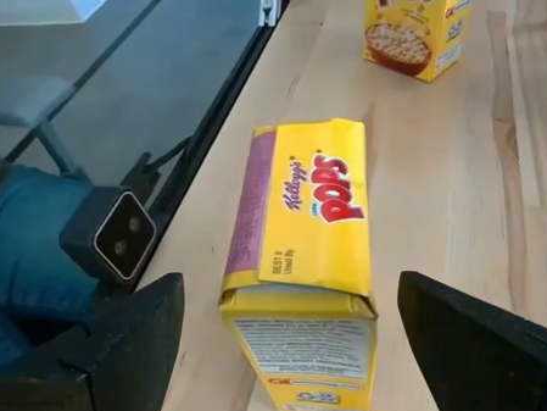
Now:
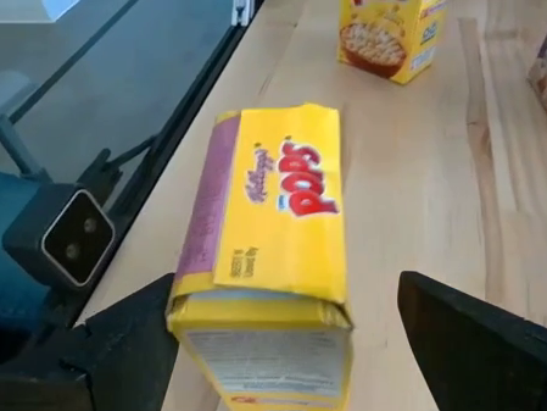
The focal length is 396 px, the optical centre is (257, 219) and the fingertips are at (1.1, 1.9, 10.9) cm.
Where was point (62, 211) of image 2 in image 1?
[111, 212]
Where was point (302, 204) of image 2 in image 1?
[332, 211]
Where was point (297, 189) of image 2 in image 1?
[328, 198]
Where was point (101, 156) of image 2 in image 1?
[142, 159]
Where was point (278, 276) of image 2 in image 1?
[312, 274]
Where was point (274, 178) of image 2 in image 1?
[308, 188]
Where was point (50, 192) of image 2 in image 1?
[100, 195]
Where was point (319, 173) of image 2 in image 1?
[347, 183]
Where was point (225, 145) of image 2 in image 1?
[264, 158]
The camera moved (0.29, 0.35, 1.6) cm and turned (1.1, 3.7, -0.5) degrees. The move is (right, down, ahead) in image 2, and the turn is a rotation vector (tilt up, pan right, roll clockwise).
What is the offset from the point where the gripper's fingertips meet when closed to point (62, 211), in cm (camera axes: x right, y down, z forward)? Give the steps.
Same point in image 1: (111, 212)
Lens distortion: small
Without the rotation = (111, 212) rotated by (-1.1, -3.7, 0.5) degrees = (81, 218)
Parallax in x = 81 - 62 = 19 px
Pixels from centre = 81 - 257 = -176 px
Depth = (focal length · move right - pixels from centre · move ahead) / parallax = (396 · 0.29 - (-176) · 1.6) / 19 = (114.84 - (-281.6)) / 19 = 396.44 / 19 = 20.9 cm
Right of the camera = (x - centre x) · depth / focal length = (62 - 257) · 20.9 / 396 = -10.3 cm
Down from the camera = (y - centre y) · depth / focal length = (211 - 219) · 20.9 / 396 = -0.4 cm
From the fingertips = (right, down, depth) - fingertips = (-10.3, -0.4, 20.9) - (1.1, 1.9, 10.9) = (-11.4, -2.3, 10.0) cm
Between the fingers? no
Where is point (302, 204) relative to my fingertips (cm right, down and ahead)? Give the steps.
Same point in image 1: (332, 211)
Lens distortion: small
Without the rotation = (332, 211) rotated by (-1.1, -3.7, 0.5) degrees = (306, 219)
Parallax in y = 219 - 204 = 15 px
Pixels from centre = 219 - 219 = 0 px
Depth = (focal length · move down - pixels from centre · move ahead) / parallax = (396 · 0.35 - 0 · 1.6) / 15 = (138.6 - 0) / 15 = 138.6 / 15 = 9.2 cm
Right of the camera = (x - centre x) · depth / focal length = (302 - 257) · 9.2 / 396 = 1.0 cm
Down from the camera = (y - centre y) · depth / focal length = (204 - 219) · 9.2 / 396 = -0.3 cm
From the fingertips = (right, down, depth) - fingertips = (1.0, -0.3, 9.2) - (1.1, 1.9, 10.9) = (-0.1, -2.2, -1.7) cm
Between the fingers? no
